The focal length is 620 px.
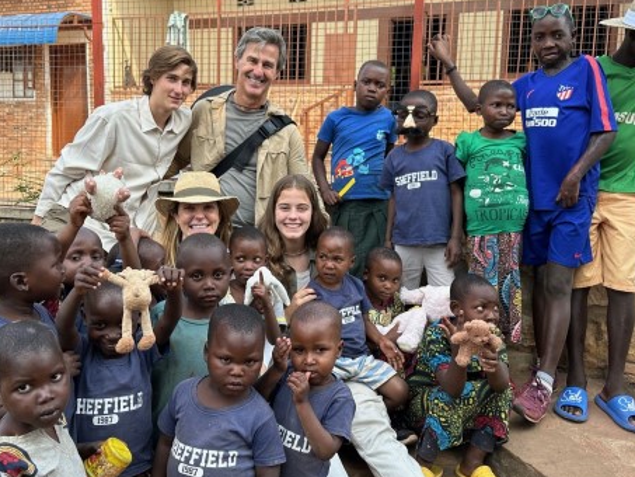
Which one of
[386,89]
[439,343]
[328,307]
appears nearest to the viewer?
[328,307]

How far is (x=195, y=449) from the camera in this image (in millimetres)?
2052

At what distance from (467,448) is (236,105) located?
2083mm

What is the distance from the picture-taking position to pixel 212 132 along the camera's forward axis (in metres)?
3.31

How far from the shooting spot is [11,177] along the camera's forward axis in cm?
642

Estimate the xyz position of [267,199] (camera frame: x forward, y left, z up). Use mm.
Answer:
(3291, 273, 208)

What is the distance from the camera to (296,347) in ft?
7.44

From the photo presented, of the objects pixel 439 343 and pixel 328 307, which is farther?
pixel 439 343

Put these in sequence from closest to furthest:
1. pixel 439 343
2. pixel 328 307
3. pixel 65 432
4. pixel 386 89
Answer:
pixel 65 432 → pixel 328 307 → pixel 439 343 → pixel 386 89

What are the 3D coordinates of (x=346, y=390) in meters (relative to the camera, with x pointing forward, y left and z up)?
(2.30, -0.10, -0.55)

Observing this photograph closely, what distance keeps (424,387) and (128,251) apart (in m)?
1.50

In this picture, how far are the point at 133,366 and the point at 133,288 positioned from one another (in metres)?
0.42

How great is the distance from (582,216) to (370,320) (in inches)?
48.2

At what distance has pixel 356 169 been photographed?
3633 mm

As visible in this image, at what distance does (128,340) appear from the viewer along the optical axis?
6.58 feet

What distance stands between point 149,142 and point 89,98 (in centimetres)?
467

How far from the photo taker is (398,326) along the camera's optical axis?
303 cm

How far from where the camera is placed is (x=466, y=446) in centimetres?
310

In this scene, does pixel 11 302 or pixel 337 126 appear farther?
pixel 337 126

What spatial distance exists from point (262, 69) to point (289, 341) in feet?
5.33

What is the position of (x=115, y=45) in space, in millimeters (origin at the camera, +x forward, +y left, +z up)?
(6890, 2334, 2230)

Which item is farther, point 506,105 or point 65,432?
point 506,105

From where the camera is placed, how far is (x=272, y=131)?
3338mm
